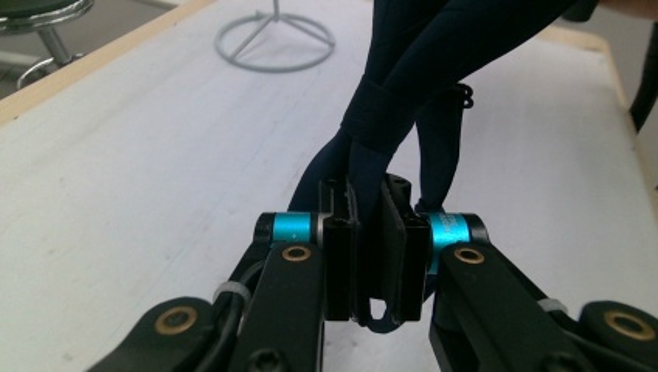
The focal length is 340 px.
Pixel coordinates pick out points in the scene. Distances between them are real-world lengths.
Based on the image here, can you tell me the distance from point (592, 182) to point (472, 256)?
27.9cm

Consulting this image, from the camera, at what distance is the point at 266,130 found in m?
0.291

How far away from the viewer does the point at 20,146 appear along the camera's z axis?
0.264m

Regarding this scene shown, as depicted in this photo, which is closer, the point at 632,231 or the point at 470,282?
the point at 470,282

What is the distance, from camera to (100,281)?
19.7cm

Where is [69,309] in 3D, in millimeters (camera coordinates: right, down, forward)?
(-145, 69, 186)

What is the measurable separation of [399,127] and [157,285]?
180 mm

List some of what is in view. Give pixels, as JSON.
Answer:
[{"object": "bow tie", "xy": [404, 76]}]

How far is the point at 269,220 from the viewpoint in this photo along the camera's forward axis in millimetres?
86

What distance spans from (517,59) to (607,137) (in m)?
0.142

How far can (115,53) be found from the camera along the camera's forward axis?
38.0cm

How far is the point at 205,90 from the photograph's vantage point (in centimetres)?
32.5

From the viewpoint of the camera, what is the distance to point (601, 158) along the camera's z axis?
0.966 ft

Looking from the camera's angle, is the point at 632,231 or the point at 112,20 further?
the point at 112,20

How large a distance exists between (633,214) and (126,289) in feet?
1.171

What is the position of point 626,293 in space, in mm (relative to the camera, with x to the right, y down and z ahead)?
(187, 68, 211)

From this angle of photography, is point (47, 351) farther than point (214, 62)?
No

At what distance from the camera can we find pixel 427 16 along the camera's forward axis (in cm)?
7.4
